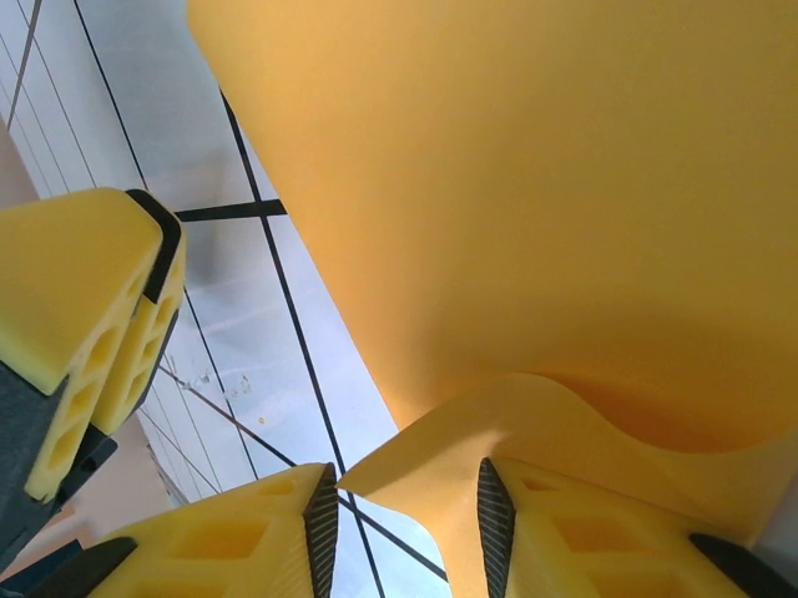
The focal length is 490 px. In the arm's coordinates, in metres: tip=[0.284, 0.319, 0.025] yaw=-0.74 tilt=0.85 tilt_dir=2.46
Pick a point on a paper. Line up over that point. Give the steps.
Paper: pixel (524, 187)
Spot straight below the gripper: (429, 471)
Gap right in the image ≈ 0.010 m
Gap up in the image ≈ 0.056 m
Image right, in the arm's axes = (cos(yaw), sin(yaw)) = (cos(-0.74), sin(-0.74)) = (0.738, -0.674)
Image up, in the arm's axes = (-sin(yaw), cos(yaw)) = (0.674, 0.738)
Move = gap right · image right + gap up · image up = 0.010 · (0.738, -0.674) + 0.056 · (0.674, 0.738) = (0.045, 0.035) m
Goal = tip + move = (0.284, 0.319) + (0.045, 0.035) = (0.329, 0.354) m
Length of the move = √(0.045² + 0.035²) = 0.057 m
Lined up before the move (within 0.02 m)? 0.057 ≥ 0.02, so no
